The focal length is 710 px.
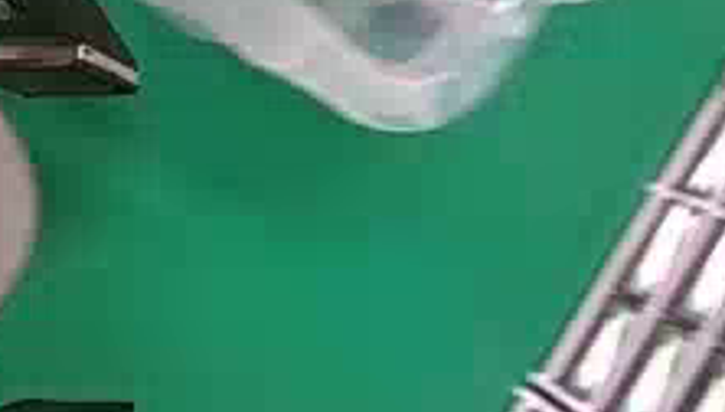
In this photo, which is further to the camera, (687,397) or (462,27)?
(687,397)

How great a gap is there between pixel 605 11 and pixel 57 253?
0.32 metres

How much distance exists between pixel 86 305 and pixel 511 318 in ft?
0.86

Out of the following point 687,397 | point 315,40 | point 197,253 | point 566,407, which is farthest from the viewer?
point 566,407

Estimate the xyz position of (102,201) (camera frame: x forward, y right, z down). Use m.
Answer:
(0.298, -0.104, -0.002)

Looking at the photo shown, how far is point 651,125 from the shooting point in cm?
47.2

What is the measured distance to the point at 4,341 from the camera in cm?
29.5

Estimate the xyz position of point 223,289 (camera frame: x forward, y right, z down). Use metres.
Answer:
(0.339, -0.064, 0.040)

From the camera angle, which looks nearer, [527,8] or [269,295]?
[527,8]

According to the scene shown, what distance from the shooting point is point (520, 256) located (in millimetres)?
443

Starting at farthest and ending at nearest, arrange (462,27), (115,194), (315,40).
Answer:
(115,194)
(462,27)
(315,40)

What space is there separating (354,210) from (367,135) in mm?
39

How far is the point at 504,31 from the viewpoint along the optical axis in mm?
201

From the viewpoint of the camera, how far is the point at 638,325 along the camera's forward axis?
1.473ft

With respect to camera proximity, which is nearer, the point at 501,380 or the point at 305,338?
the point at 305,338

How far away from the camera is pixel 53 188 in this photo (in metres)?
0.29

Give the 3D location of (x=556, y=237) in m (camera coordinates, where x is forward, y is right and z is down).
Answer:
(0.455, 0.128, 0.020)

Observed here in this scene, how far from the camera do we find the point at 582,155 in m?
0.44

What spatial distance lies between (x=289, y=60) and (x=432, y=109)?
4.4cm

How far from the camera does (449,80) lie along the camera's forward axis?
0.19 m

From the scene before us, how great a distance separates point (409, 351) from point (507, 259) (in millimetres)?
85

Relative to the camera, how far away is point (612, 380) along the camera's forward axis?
44.5cm
